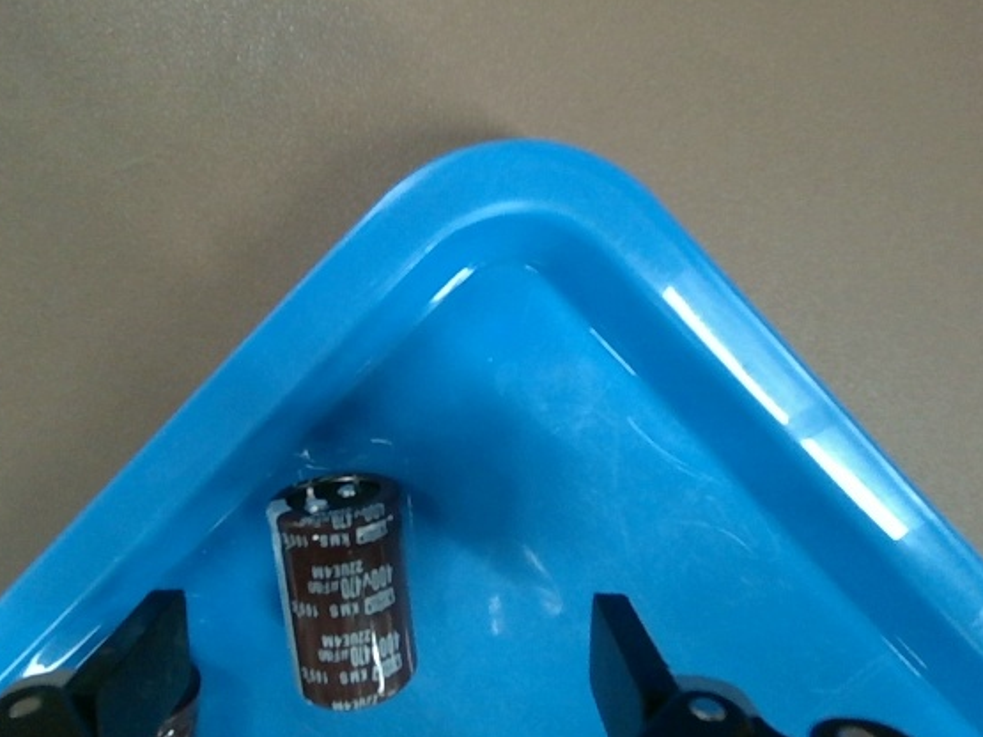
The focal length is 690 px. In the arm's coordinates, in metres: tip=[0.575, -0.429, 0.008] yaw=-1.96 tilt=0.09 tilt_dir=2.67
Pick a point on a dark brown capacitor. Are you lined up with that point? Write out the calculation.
Dark brown capacitor: at (340, 596)
Where the gripper would land: (389, 630)
Offset right in the image ≈ -0.008 m
Offset up in the image ≈ 0.017 m
Image right, in the arm's axes = (cos(yaw), sin(yaw)) = (cos(-1.96), sin(-1.96)) = (-0.379, -0.925)
Image up, in the arm's axes = (-sin(yaw), cos(yaw)) = (0.925, -0.379)
Move = offset right × image right + offset up × image up = -0.008 × (-0.379, -0.925) + 0.017 × (0.925, -0.379) = (0.019, 0.001) m
Target = tip + move = (0.575, -0.429) + (0.019, 0.001) = (0.594, -0.428) m
Distance to move = √(0.019² + 0.001²) = 0.019 m
Lined up (within 0.02 m)? 0.019 < 0.02, so yes
